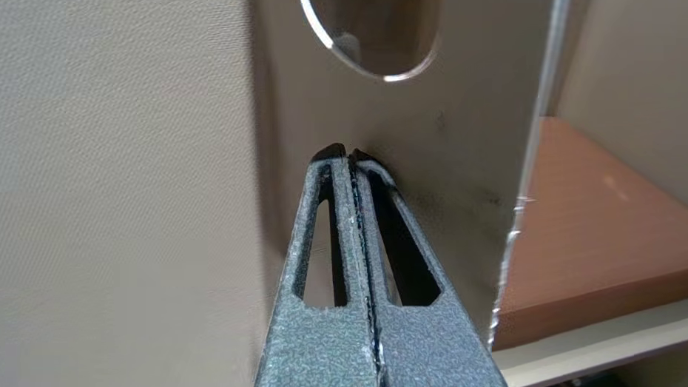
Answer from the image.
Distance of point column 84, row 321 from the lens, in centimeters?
21.9
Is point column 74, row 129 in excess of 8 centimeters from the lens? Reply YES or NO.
YES.
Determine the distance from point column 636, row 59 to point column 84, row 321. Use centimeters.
94.4
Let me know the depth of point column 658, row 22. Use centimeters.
81.7
